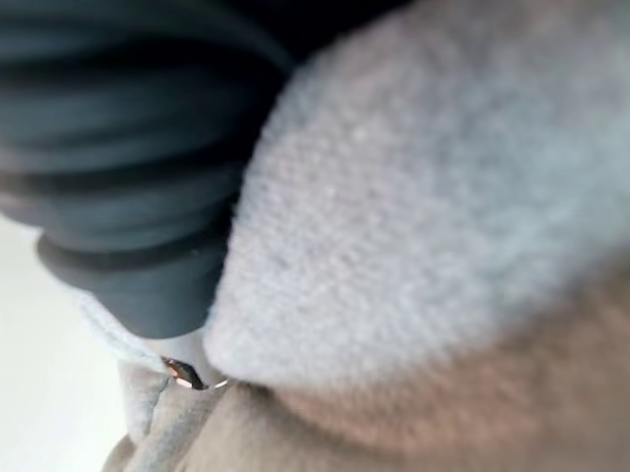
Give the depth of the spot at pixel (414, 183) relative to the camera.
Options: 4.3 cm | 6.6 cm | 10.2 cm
4.3 cm
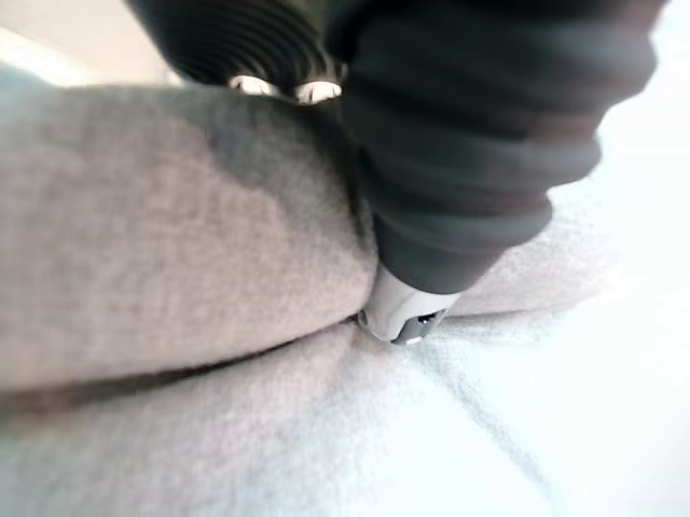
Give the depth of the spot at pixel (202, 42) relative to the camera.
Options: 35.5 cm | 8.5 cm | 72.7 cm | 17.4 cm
8.5 cm
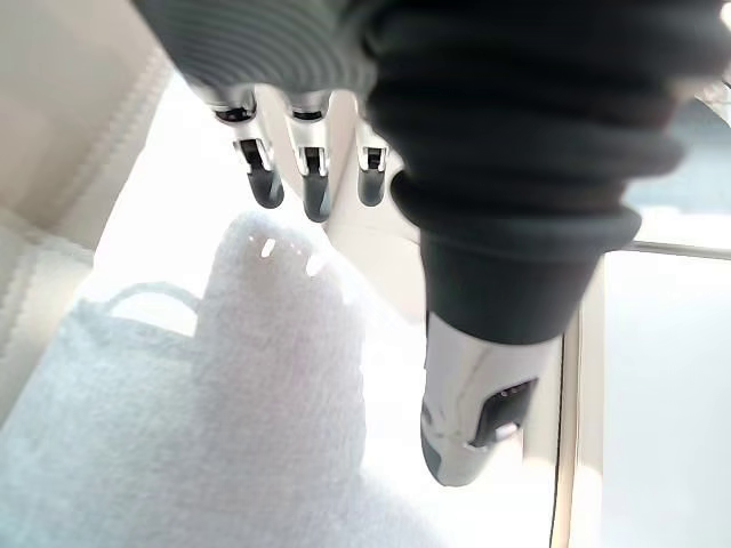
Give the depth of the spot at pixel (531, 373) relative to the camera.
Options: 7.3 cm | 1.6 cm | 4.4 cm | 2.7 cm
7.3 cm
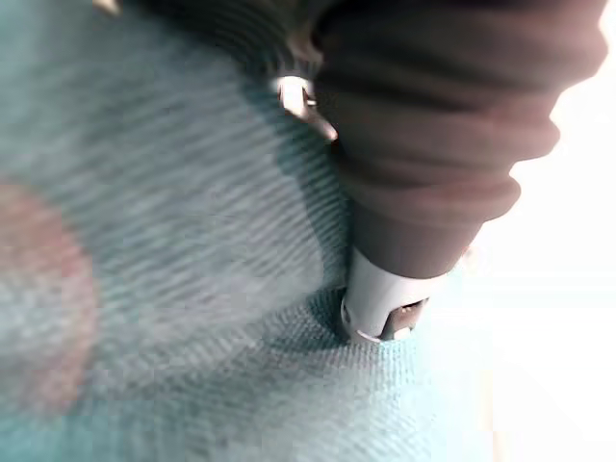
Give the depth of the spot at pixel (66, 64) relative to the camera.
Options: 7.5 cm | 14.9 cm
7.5 cm
